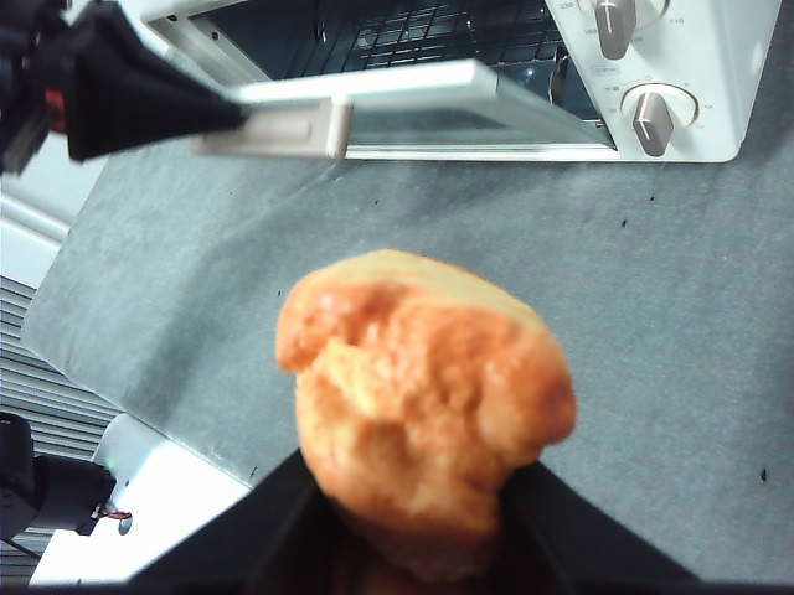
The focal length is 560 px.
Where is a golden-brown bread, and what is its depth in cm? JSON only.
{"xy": [423, 409], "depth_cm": 7.8}
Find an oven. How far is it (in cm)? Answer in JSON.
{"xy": [706, 74], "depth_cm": 25.7}
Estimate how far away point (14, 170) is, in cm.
30.4
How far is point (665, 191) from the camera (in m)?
0.35
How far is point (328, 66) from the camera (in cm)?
50.2
